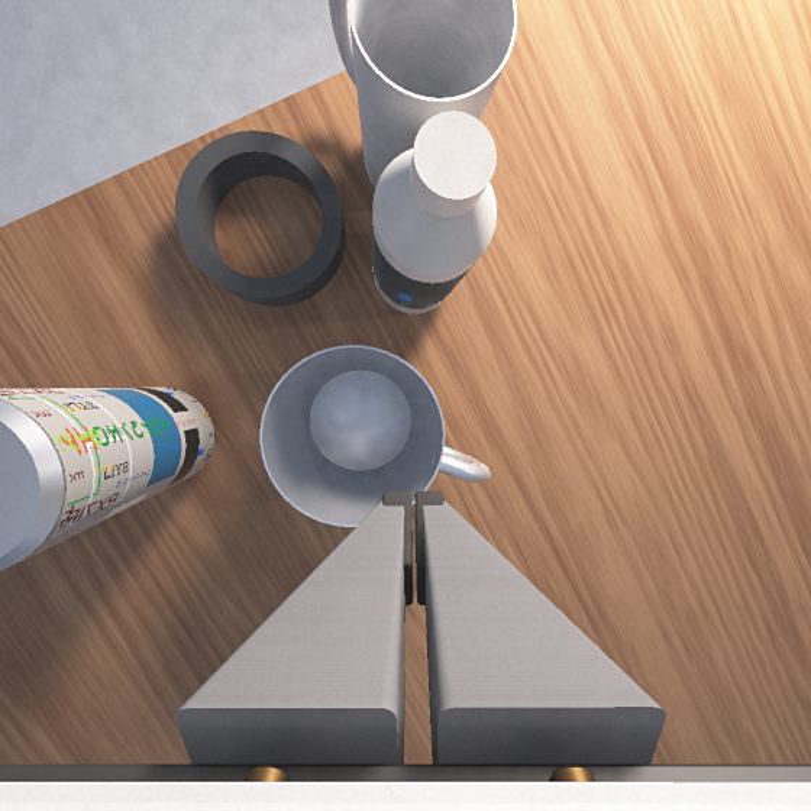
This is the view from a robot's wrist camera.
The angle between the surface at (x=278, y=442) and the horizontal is 88°.
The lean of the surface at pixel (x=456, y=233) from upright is 34°.
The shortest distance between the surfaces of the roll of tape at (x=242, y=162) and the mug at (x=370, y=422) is 5.2 centimetres.
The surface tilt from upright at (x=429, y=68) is 3°.
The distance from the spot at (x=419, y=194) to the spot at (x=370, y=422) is 15.1 centimetres.
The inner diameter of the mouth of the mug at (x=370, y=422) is 8.8 centimetres.
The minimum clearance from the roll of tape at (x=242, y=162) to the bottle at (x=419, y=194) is 2.2 centimetres.
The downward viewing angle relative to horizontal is 84°.
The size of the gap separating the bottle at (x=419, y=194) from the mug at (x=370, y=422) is 3.9 centimetres.
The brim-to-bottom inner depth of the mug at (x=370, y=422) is 7.8 centimetres.
